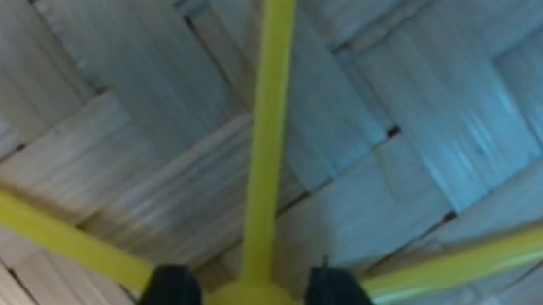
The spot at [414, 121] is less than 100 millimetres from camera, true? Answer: no
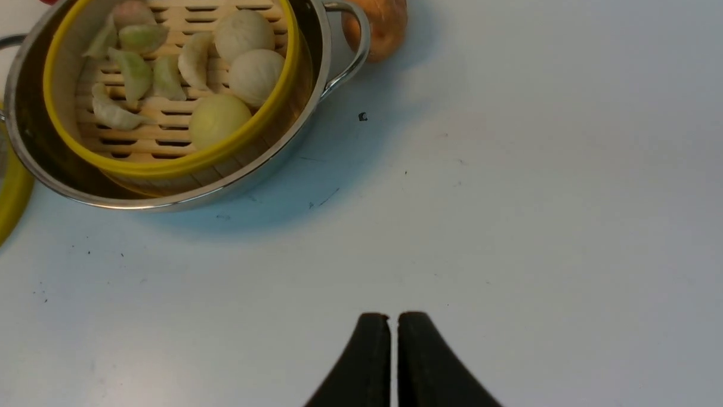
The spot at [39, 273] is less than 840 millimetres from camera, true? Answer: yes
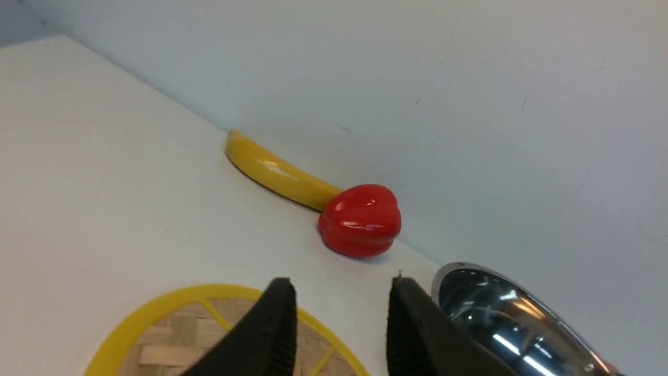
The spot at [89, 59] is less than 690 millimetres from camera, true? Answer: yes
